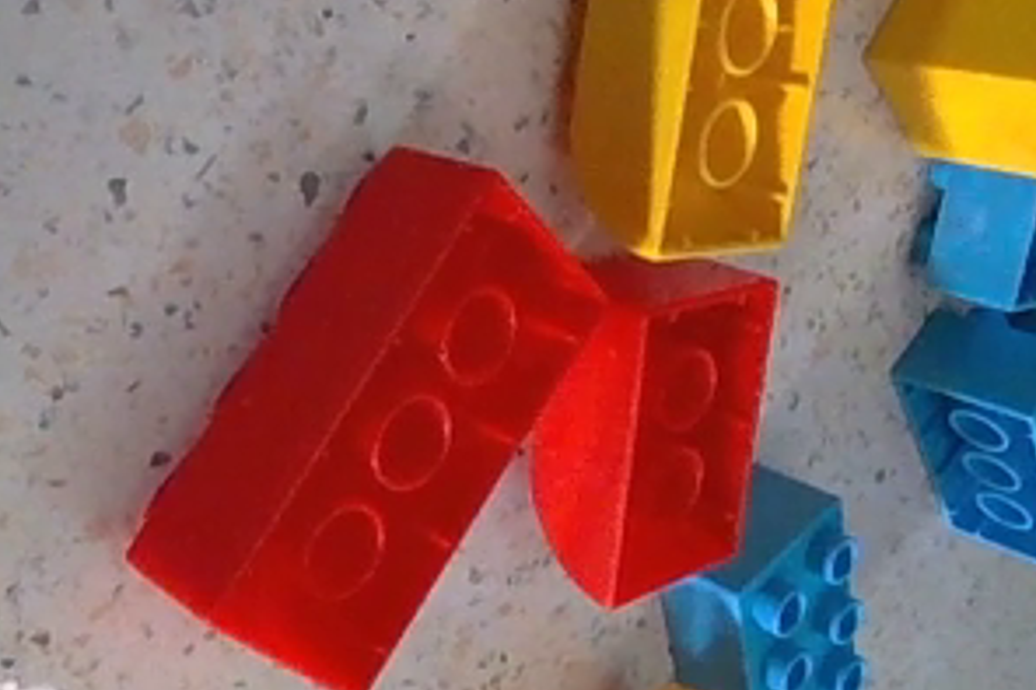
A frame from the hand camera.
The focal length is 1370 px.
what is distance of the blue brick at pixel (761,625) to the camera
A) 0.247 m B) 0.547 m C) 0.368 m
A)

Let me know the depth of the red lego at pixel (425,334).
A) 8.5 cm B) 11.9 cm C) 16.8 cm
C)

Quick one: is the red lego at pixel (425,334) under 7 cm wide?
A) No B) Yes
B)

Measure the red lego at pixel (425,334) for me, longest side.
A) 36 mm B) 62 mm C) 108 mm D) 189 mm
B)

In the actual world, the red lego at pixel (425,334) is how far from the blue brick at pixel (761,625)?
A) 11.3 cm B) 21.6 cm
A)

